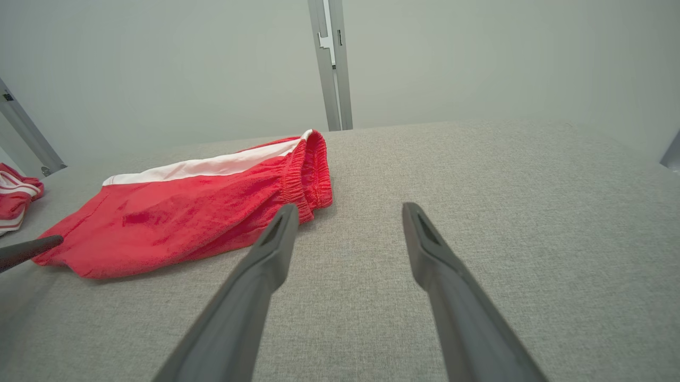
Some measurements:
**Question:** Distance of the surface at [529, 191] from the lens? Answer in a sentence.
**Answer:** Its depth is about 27.7 centimetres.

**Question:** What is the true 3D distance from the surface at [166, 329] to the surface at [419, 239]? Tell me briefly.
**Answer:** Estimated: 22.1 centimetres.

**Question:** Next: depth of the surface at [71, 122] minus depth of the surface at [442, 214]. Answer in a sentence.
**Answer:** That's about 54.9 centimetres.

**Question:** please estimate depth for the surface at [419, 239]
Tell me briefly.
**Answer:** Depth: 8.7 centimetres.

